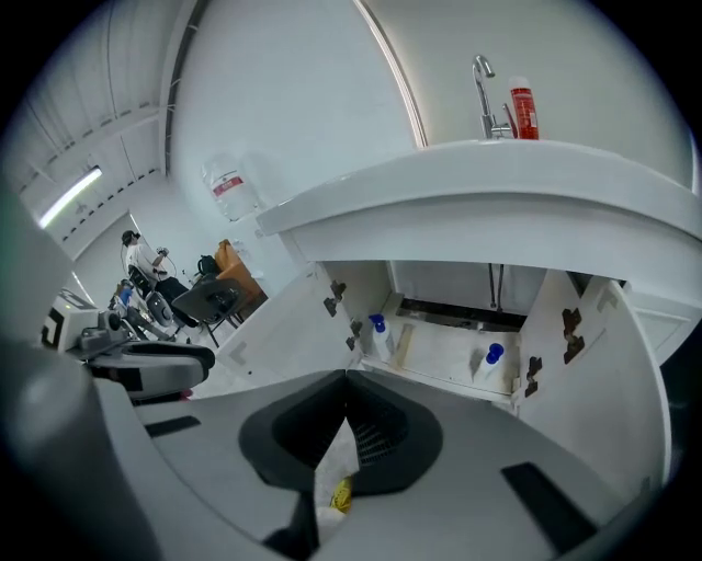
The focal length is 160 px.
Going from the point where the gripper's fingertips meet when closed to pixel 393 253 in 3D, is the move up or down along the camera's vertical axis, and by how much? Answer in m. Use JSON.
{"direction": "up", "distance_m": 0.105}

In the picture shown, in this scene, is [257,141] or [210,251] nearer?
[257,141]

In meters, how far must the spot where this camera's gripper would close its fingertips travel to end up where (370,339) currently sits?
0.600

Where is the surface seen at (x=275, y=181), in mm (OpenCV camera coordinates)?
(-459, -664, 893)

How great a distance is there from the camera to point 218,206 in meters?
0.925

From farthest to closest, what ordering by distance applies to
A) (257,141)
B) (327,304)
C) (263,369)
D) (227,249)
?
(227,249), (257,141), (327,304), (263,369)

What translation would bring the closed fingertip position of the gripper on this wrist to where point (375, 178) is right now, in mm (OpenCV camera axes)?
(37, -175, 59)

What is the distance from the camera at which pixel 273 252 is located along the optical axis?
1135mm

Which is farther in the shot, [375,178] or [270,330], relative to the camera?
[270,330]

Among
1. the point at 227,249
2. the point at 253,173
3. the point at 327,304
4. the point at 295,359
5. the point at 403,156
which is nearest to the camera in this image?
the point at 403,156

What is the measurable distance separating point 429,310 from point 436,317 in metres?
0.054

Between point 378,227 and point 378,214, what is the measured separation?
0.020 metres

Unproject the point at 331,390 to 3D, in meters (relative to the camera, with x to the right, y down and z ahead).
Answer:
(-0.010, 0.061, 0.088)

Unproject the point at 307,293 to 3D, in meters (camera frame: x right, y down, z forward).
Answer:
(-0.094, 0.015, 0.372)

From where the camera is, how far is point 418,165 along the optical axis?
137 mm

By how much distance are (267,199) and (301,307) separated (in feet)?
3.508

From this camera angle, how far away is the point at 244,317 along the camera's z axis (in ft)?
5.385

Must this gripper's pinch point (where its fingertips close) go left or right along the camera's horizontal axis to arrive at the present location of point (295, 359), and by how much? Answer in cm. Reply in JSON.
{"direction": "left", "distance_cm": 12.0}

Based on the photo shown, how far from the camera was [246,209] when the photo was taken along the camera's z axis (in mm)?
983

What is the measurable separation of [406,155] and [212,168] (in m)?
1.292

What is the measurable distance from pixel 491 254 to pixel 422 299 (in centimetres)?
75.8

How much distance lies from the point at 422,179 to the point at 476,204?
0.067 metres

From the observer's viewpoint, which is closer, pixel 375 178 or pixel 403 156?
pixel 403 156

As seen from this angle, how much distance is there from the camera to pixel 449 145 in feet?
0.366

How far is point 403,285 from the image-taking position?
0.893m

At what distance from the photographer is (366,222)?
9.31 inches

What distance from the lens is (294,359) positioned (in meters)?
0.365
